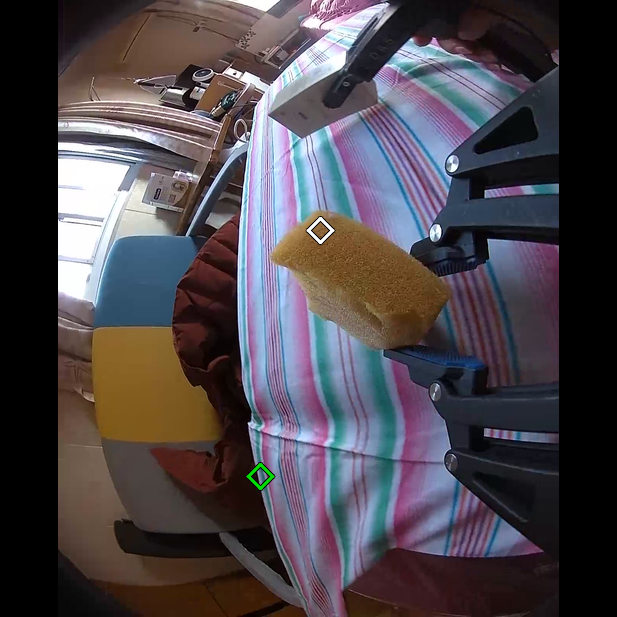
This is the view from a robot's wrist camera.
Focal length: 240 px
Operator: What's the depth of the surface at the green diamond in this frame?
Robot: 9.4 inches
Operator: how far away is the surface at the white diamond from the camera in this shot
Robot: 2.9 inches
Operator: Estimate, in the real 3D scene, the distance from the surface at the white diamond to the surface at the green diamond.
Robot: 11.7 inches
